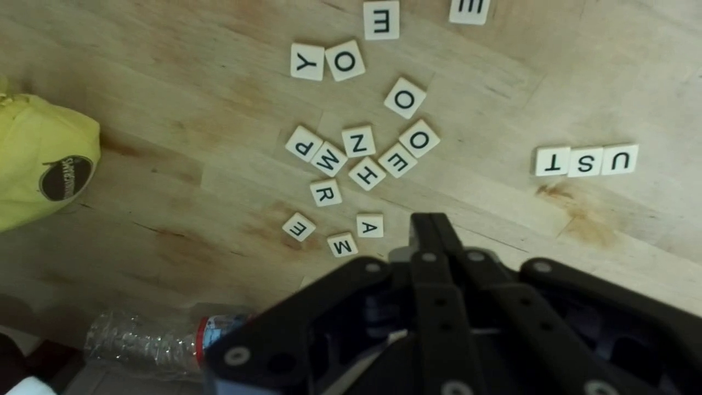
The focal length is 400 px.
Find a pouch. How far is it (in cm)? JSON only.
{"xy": [46, 157], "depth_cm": 23.5}
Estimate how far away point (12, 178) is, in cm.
23.7
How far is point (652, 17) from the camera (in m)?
0.203
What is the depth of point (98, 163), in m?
0.289
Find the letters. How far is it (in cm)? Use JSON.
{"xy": [368, 173], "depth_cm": 26.4}
